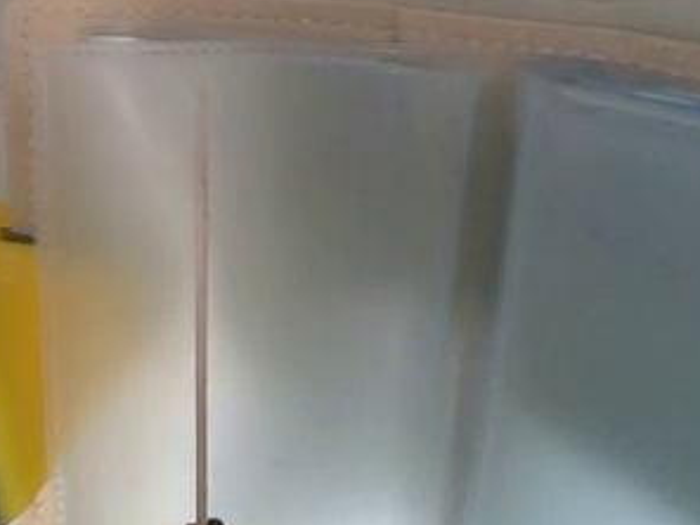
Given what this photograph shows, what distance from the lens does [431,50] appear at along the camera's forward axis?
0.122m

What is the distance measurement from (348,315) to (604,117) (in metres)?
0.047

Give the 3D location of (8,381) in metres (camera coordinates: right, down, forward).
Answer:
(-0.049, 0.017, 0.128)

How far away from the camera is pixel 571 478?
0.425ft

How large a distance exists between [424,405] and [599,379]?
0.027 m

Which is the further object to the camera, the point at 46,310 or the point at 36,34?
the point at 36,34

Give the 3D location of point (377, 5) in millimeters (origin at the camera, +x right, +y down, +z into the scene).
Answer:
(3, -34, 124)

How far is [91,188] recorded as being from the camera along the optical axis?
0.159 meters

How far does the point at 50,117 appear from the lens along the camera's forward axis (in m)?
0.164

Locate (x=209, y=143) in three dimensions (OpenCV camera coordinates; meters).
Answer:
(-0.022, -0.018, 0.141)

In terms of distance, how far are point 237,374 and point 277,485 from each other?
0.069ft

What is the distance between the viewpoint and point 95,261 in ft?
0.526

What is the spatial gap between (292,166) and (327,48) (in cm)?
1.8

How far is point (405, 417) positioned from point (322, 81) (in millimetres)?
51

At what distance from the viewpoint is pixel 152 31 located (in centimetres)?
14.6

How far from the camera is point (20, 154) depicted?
173 mm

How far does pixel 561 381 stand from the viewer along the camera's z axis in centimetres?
12.7

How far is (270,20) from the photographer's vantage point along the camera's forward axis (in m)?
0.133

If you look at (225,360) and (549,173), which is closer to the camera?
(549,173)

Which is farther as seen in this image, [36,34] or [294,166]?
[36,34]
